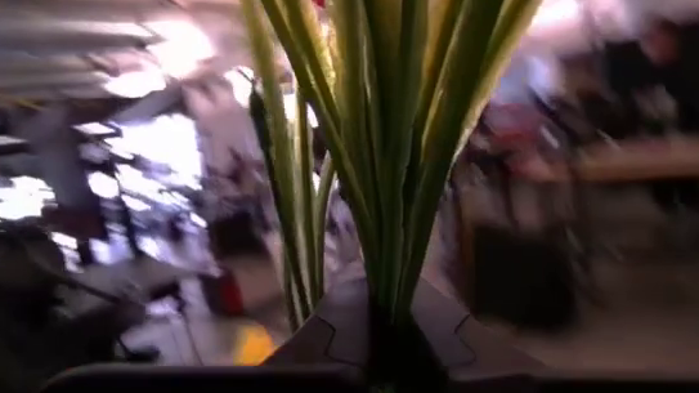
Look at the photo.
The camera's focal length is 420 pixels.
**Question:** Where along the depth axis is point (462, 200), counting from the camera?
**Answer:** Somewhere near 3.08m.

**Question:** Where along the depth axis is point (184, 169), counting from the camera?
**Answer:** Somewhere near 4.01m.

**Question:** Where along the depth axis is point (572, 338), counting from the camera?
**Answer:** Somewhere near 2.20m.

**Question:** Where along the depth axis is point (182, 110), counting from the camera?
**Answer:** Somewhere near 3.98m.

